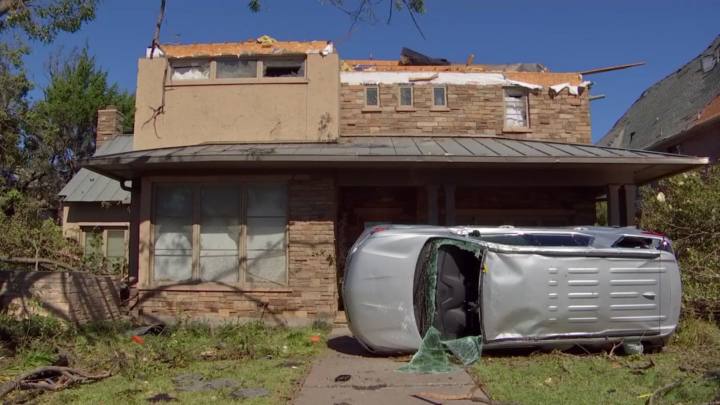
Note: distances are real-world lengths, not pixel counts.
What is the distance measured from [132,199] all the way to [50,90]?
17828mm

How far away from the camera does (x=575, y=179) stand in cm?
988

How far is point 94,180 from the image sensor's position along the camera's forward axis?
16969 mm

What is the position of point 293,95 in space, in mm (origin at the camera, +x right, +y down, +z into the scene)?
(-1300, -2086, 10945)

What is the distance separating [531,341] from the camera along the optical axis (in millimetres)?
6383

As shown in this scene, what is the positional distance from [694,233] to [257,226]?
23.9 ft

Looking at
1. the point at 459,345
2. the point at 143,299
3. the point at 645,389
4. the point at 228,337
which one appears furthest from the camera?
the point at 143,299

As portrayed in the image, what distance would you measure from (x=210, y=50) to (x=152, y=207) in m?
3.58

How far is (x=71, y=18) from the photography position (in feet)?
26.3

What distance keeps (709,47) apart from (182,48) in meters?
17.9

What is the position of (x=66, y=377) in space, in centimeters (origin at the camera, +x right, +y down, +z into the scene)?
(-294, 175, 564)

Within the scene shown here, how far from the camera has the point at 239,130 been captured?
431 inches

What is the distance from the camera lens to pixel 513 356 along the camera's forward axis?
6.72m

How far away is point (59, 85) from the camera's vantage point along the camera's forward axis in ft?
81.6

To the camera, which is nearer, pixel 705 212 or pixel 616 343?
pixel 616 343

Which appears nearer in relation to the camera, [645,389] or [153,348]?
[645,389]

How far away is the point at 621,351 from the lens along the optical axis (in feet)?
22.4

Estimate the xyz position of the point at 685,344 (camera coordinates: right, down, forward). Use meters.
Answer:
(4.08, 1.78, 7.07)

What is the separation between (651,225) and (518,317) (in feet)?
17.2

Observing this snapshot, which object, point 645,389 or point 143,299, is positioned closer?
point 645,389

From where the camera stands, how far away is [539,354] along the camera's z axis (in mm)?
6621

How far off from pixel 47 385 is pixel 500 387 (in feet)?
14.2

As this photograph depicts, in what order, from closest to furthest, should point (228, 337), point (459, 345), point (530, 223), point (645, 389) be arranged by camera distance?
point (645, 389) < point (459, 345) < point (228, 337) < point (530, 223)
